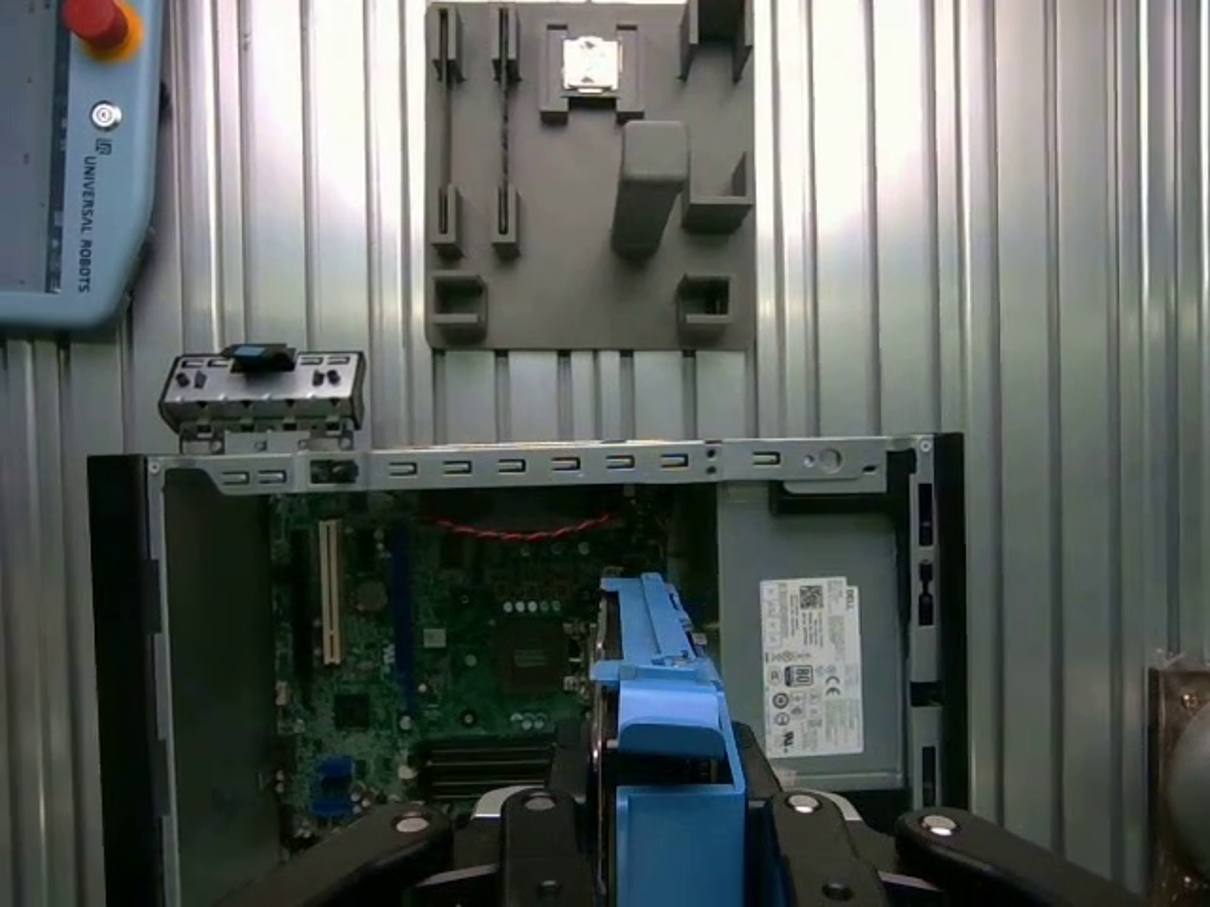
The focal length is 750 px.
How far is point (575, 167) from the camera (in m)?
0.46
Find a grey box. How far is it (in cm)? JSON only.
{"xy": [813, 643], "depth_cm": 32.0}
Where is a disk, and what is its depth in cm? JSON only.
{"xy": [662, 756], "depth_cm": 12.5}
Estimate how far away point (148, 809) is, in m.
0.30
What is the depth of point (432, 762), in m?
0.46
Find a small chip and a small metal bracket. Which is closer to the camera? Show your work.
Small chip: at (592, 61), depth ~ 45.2 cm
Small metal bracket: at (263, 393), depth ~ 33.8 cm
Depths: 33.8 < 45.2
Closer to the camera: small metal bracket
